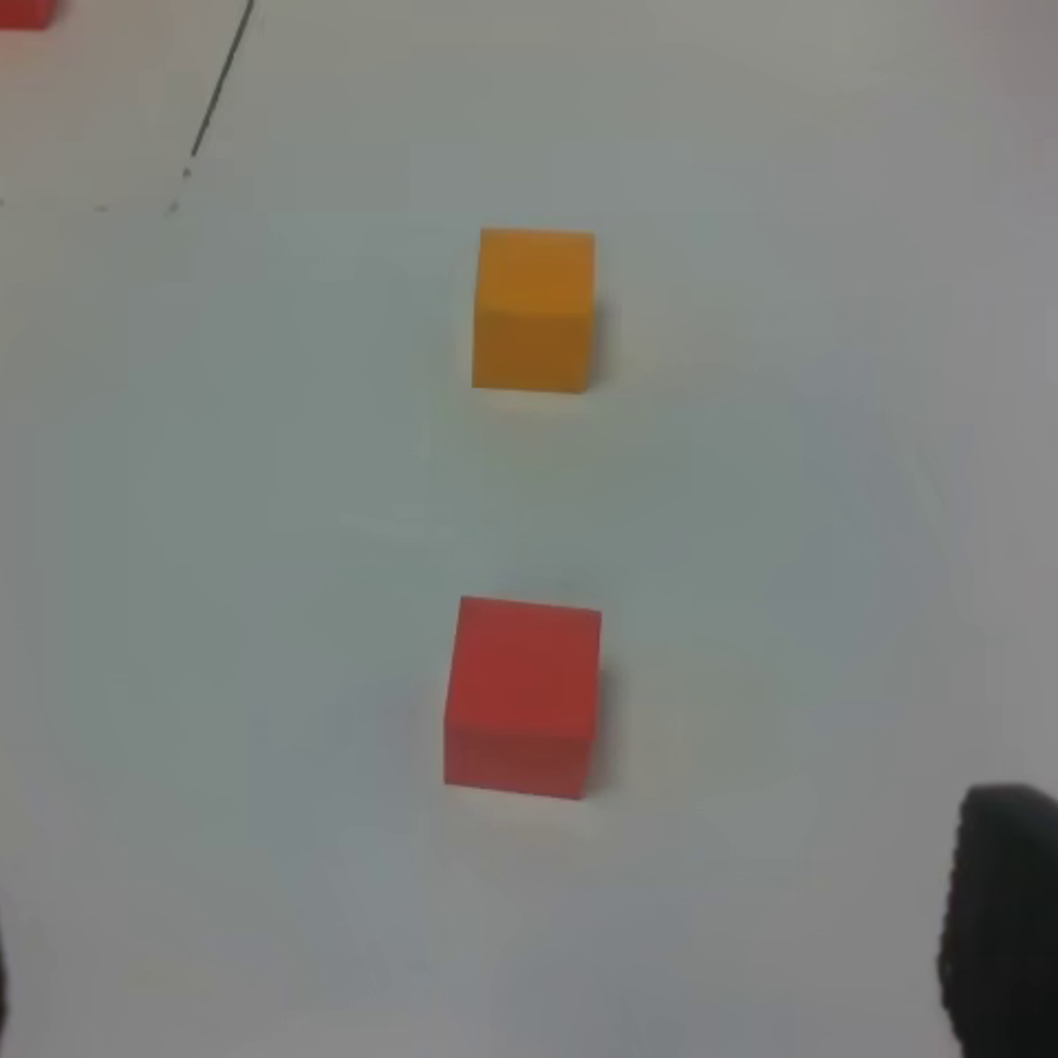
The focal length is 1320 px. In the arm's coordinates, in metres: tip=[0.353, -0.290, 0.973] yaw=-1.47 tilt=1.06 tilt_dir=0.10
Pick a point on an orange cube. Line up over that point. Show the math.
Orange cube: pixel (534, 303)
Spot straight below the gripper: below the picture
Error right in the picture ≈ 0.037 m
Error up in the picture ≈ 0.260 m
Picture right, in the arm's axes = (cos(yaw), sin(yaw)) = (cos(-1.47), sin(-1.47)) = (0.101, -0.995)
Picture up, in the arm's axes = (-sin(yaw), cos(yaw)) = (0.995, 0.101)
Move = error right × picture right + error up × picture up = 0.037 × (0.101, -0.995) + 0.260 × (0.995, 0.101) = (0.262, -0.011) m
New position = tip + move = (0.353, -0.290) + (0.262, -0.011) = (0.615, -0.301) m
Distance to move = √(0.262² + (-0.011)²) = 0.262 m
Already lined up (within 0.02 m)? 0.262 ≥ 0.02, so no
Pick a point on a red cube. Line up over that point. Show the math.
Red cube: pixel (521, 710)
Spot straight below the gripper: below the picture
Error right in the picture ≈ 0.025 m
Error up in the picture ≈ 0.119 m
Picture right, in the arm's axes = (cos(yaw), sin(yaw)) = (cos(-1.47), sin(-1.47)) = (0.101, -0.995)
Picture up, in the arm's axes = (-sin(yaw), cos(yaw)) = (0.995, 0.101)
Move = error right × picture right + error up × picture up = 0.025 × (0.101, -0.995) + 0.119 × (0.995, 0.101) = (0.121, -0.013) m
New position = tip + move = (0.353, -0.290) + (0.121, -0.013) = (0.474, -0.303) m
Distance to move = √(0.121² + (-0.013)²) = 0.122 m
Already lined up (within 0.02 m)? 0.122 ≥ 0.02, so no
